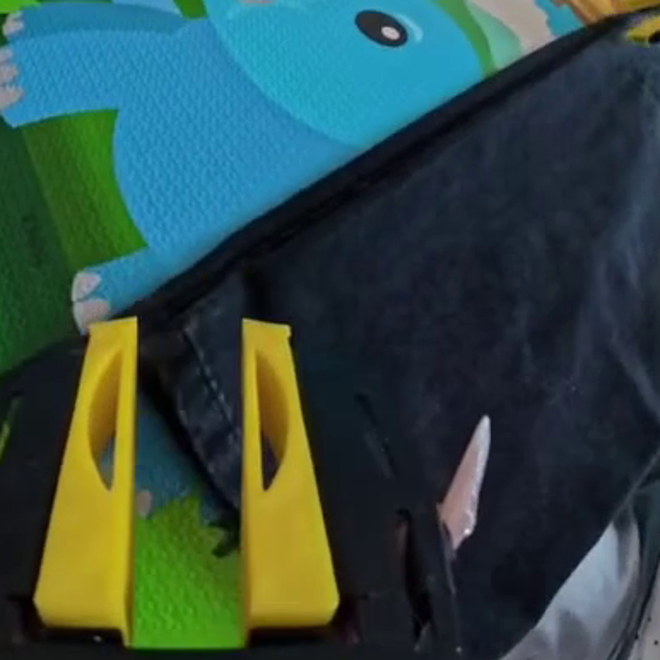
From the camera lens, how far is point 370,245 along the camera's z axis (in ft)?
1.15

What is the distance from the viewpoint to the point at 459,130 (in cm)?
42.0

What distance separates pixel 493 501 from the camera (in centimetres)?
33.1

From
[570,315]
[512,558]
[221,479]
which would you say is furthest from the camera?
[570,315]

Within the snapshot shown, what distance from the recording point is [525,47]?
0.54m

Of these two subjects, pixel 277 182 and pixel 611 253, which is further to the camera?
pixel 611 253

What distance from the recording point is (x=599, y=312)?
0.41 m

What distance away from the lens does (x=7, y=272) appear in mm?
261

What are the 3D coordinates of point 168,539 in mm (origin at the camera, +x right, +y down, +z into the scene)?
(-90, 125, 258)

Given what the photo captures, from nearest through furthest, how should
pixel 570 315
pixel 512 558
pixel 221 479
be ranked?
pixel 221 479
pixel 512 558
pixel 570 315

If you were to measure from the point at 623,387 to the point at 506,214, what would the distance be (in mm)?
181

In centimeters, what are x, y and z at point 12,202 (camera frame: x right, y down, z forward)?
(-21.6, -9.1, 27.6)

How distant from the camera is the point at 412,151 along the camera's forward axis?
0.39m

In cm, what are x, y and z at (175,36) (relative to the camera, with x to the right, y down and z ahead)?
(-12.6, -26.7, 37.1)

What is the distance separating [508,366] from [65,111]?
395 mm

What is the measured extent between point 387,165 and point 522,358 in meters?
0.18

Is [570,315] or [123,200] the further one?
[570,315]

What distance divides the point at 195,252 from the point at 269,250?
0.05 metres

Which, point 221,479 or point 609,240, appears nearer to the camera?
point 221,479

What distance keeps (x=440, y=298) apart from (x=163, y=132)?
0.24 metres

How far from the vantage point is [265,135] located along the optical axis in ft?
1.20

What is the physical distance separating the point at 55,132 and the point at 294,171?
0.19 metres

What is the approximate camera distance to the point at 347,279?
13.28 inches
